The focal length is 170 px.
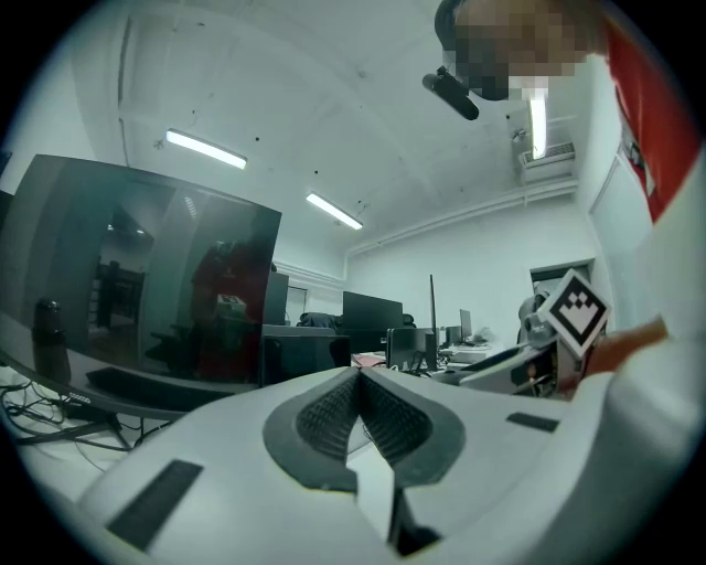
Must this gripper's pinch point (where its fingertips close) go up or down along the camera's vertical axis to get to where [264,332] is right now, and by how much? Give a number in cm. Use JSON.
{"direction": "down", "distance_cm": 9.0}

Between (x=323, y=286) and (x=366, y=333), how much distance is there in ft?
10.32

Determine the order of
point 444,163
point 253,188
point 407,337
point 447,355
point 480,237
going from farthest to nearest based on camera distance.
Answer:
point 253,188, point 480,237, point 444,163, point 447,355, point 407,337

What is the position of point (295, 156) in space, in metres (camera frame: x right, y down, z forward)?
(-0.947, -2.030, 2.214)

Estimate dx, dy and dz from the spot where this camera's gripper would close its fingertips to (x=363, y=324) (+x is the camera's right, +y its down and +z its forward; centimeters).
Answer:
(5.1, 21.5, 91.1)

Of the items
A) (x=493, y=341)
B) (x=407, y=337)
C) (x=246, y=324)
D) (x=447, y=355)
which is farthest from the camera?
(x=493, y=341)

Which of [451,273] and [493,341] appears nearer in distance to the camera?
[493,341]

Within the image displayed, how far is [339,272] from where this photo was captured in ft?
13.66

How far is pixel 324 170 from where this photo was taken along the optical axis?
8.233 ft

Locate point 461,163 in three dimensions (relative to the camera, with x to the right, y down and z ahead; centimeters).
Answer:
(172.4, -190.3, 205.7)

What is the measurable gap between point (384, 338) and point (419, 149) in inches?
103.67

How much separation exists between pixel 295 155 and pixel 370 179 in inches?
52.34

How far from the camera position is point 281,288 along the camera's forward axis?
0.67 m

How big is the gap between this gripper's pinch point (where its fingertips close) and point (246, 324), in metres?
0.20

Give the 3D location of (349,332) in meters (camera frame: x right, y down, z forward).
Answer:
(-0.028, 0.291, 0.932)

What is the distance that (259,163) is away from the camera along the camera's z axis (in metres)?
2.26

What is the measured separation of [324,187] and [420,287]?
2596mm

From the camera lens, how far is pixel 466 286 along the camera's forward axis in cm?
243.5

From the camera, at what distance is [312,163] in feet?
7.80

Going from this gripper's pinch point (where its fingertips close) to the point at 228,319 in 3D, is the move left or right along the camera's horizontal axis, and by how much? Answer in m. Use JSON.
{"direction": "left", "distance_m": 0.190}

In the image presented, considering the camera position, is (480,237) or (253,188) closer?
(480,237)

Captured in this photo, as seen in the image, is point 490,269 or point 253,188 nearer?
point 490,269

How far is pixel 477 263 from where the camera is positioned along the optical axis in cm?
238.8

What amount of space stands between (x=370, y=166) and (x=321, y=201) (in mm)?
1000

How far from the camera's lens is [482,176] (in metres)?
2.15

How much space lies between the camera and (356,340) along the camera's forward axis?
3.140 ft

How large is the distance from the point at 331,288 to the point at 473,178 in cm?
384.8
